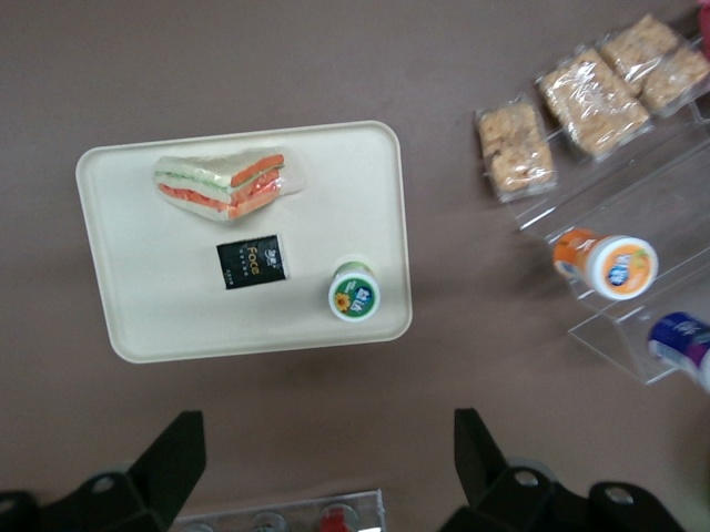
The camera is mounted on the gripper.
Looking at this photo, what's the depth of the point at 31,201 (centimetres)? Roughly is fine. 51 centimetres
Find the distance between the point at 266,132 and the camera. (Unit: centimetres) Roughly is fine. 49 centimetres
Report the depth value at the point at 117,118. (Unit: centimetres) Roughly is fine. 49 centimetres
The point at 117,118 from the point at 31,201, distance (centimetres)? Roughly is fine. 15 centimetres
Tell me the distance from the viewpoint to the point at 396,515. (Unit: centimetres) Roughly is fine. 59 centimetres
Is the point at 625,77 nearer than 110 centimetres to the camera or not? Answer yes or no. yes
